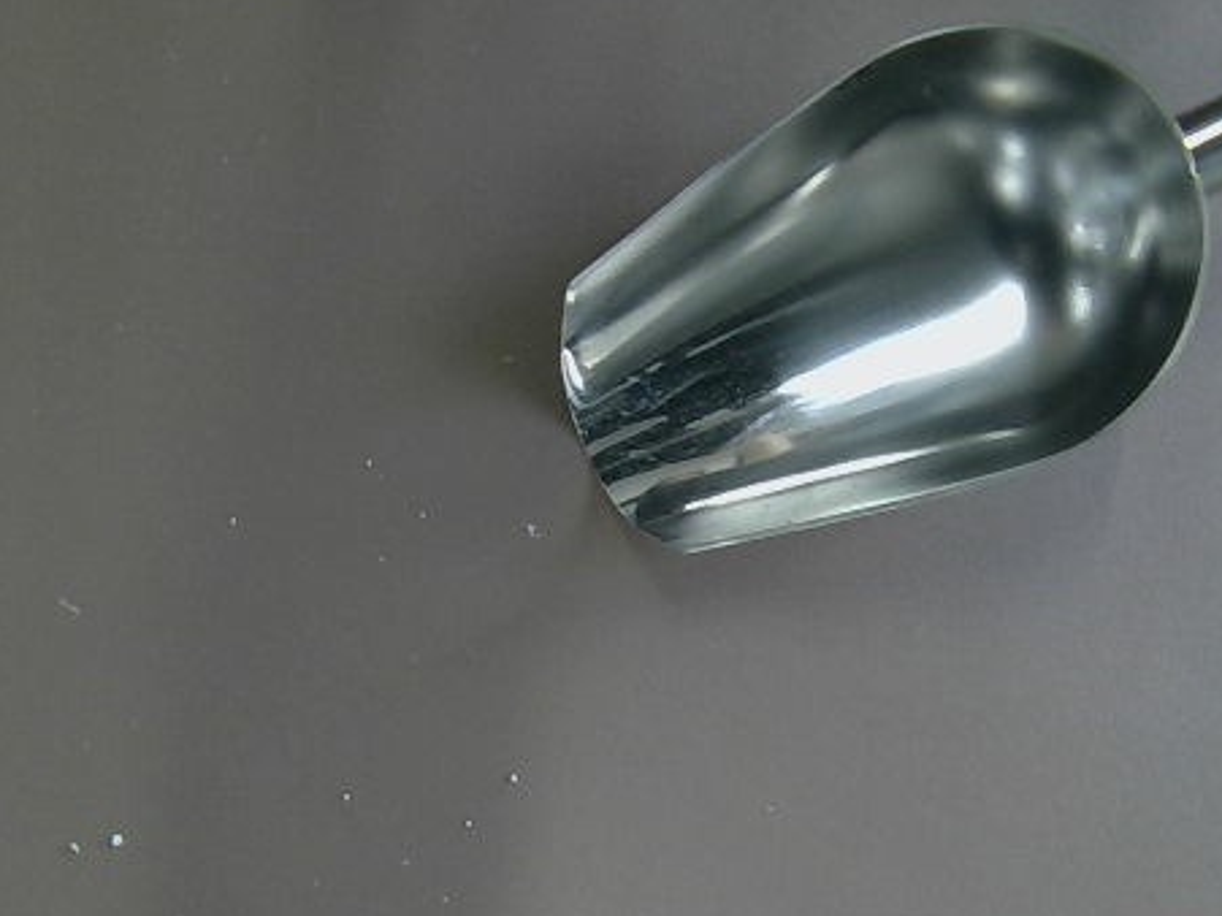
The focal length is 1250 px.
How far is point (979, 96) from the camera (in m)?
0.277
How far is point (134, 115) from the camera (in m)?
0.316
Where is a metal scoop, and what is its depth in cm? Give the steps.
Position in the image: (900, 291)
Endpoints: (943, 34), (1163, 365)
Size in pixels = sqrt((1163 - 943)^2 + (365 - 34)^2) = 397 px
True size: about 8.7 cm
Depth = focal length * true size / size in pixels = 1250 * 8.7 / 397 = 27.4 cm
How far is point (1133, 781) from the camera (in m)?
0.318
